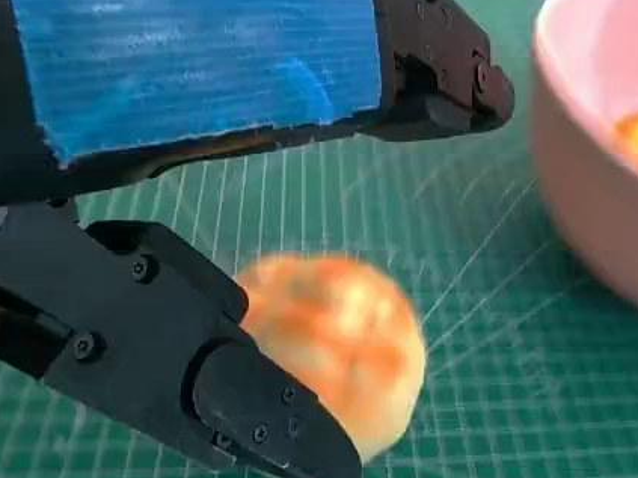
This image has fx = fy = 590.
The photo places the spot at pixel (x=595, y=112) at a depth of 289 mm.
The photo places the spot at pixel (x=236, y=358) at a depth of 93 mm.
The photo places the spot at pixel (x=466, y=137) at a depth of 326 mm.
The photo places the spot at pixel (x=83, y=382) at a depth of 78 mm.
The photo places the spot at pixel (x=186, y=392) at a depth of 88 mm.
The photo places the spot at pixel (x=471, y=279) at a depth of 260 mm.
